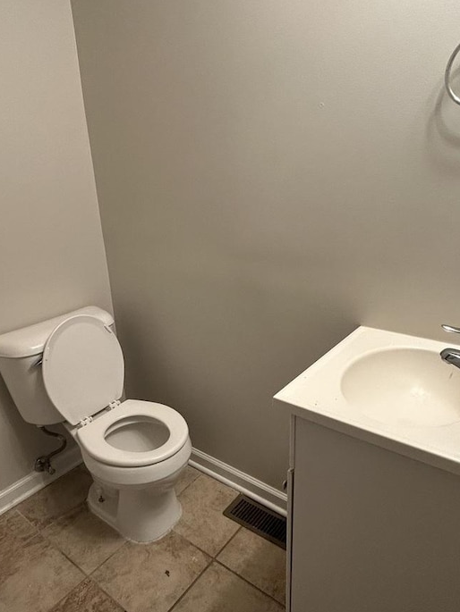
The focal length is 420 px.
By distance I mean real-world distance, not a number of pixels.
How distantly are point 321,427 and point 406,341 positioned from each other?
43 centimetres

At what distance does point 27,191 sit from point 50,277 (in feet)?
1.14

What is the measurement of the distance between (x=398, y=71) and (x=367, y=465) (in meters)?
0.90

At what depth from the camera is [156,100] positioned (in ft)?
4.94

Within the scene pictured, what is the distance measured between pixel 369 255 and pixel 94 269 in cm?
122

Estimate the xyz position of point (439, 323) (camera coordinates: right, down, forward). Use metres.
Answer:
(0.55, 0.05, 1.14)

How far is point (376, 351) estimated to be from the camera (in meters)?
1.12

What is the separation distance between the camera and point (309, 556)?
39.3 inches

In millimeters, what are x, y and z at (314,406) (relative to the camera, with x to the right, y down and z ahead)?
(173, 209, 877)

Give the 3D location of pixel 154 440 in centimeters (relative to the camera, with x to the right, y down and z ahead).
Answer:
(-31, 55, 170)

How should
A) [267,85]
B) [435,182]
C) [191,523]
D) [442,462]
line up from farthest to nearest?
1. [191,523]
2. [267,85]
3. [435,182]
4. [442,462]

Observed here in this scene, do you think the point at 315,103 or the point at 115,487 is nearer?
the point at 315,103

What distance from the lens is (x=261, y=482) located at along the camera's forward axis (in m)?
1.72

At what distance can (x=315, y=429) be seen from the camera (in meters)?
0.89

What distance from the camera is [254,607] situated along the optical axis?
1332 mm

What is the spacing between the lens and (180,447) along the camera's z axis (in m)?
1.46

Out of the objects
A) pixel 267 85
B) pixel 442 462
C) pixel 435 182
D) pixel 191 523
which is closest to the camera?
pixel 442 462

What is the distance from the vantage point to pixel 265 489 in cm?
170

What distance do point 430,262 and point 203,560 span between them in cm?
125

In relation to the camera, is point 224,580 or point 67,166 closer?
point 224,580

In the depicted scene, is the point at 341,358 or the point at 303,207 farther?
the point at 303,207

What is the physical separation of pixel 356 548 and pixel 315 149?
1.01 metres

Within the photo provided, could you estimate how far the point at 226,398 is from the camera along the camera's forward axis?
1.72 metres
